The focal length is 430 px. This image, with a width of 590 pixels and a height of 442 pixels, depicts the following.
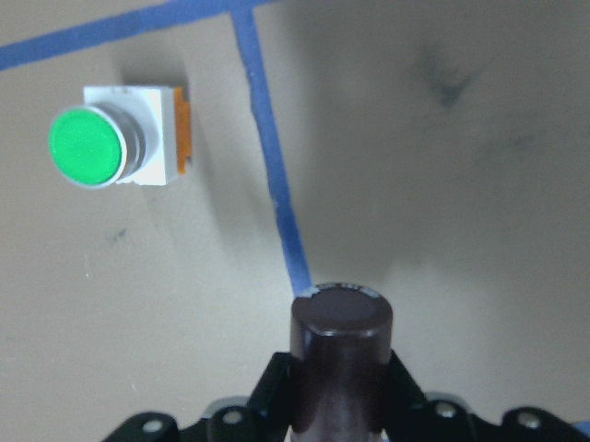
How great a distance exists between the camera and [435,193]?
0.616 feet

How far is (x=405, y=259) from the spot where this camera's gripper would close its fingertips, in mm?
67

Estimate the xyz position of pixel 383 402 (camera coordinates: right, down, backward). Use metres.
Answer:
(0.026, 0.056, -0.130)

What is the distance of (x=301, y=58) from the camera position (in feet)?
0.574

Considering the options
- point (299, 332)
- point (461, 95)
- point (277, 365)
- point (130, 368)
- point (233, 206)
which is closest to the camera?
point (299, 332)

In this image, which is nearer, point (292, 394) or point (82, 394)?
point (292, 394)

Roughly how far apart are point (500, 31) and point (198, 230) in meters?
0.153

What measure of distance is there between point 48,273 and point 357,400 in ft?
0.579

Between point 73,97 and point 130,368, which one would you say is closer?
point 73,97

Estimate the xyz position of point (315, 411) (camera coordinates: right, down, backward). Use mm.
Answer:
(5, 54, -121)

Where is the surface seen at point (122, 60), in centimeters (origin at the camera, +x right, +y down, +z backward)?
(-7.5, -6.8, -18.2)

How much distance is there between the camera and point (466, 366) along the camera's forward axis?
21.3 cm

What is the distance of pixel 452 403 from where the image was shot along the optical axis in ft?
0.380

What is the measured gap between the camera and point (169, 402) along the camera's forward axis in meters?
0.236

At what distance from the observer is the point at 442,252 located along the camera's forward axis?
19.6 centimetres

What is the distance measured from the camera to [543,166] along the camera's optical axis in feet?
0.591

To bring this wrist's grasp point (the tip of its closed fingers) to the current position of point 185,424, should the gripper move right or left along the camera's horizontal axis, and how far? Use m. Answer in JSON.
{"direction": "left", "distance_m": 0.040}

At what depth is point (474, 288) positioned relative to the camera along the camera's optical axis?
0.655 ft

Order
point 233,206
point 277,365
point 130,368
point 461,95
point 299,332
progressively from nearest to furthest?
1. point 299,332
2. point 277,365
3. point 461,95
4. point 233,206
5. point 130,368

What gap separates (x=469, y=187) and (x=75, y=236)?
0.615 feet

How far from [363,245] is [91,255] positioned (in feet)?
0.440

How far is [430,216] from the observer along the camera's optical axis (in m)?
0.191

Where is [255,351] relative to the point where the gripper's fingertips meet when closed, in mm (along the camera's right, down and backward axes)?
(-34, 9, -60)

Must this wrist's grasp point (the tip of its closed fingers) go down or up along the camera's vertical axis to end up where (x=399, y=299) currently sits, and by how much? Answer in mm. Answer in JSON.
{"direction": "up", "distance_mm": 20}

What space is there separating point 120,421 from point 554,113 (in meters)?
0.270

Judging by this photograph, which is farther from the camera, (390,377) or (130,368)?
(130,368)

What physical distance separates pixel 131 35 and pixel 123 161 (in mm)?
72
